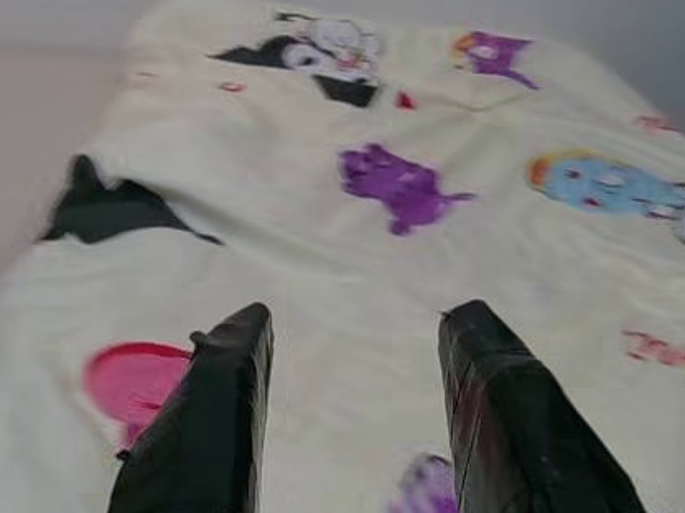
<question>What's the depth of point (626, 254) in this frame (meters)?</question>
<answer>0.482 m.</answer>
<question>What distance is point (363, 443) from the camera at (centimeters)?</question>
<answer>27.4 cm.</answer>
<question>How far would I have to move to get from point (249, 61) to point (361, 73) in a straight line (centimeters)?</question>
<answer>12.9 cm.</answer>
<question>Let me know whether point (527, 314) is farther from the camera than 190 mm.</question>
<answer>Yes.</answer>
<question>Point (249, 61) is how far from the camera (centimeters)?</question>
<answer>71.7 cm.</answer>
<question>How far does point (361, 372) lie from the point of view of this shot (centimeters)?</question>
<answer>32.0 cm.</answer>
